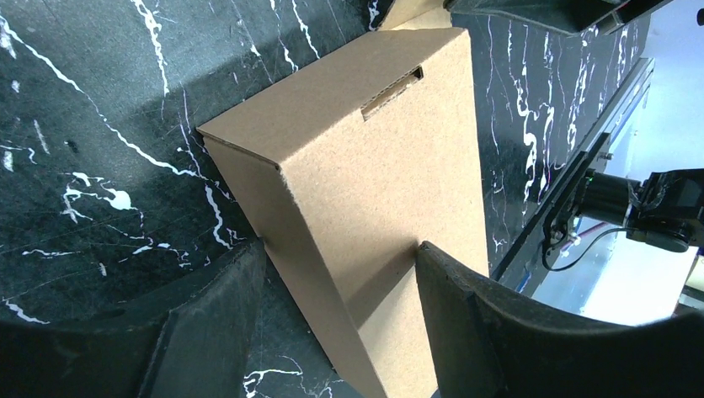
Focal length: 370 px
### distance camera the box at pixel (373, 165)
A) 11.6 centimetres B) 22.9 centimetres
A) 11.6 centimetres

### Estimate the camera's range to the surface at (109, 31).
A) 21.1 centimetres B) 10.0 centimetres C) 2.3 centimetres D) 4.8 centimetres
B) 10.0 centimetres

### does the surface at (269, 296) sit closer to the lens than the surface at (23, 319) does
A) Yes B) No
B) No

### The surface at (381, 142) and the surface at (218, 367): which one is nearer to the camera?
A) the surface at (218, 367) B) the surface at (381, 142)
A) the surface at (218, 367)

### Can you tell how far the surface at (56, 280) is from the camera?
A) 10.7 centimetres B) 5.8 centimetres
A) 10.7 centimetres

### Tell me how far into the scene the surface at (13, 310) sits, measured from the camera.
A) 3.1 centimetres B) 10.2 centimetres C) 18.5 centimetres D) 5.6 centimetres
B) 10.2 centimetres

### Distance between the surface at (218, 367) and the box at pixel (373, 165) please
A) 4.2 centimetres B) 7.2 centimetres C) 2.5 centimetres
B) 7.2 centimetres

